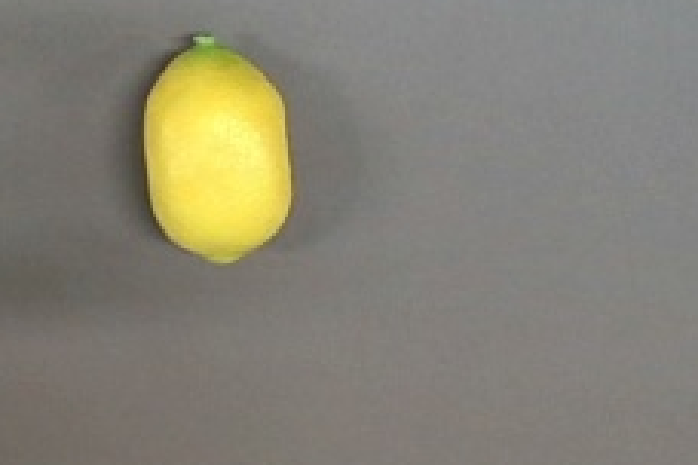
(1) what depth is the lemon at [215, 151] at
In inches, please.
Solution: Maybe 18.3 inches.
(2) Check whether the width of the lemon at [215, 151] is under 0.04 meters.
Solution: no
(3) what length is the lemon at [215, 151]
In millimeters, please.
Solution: It's 90 millimeters long.
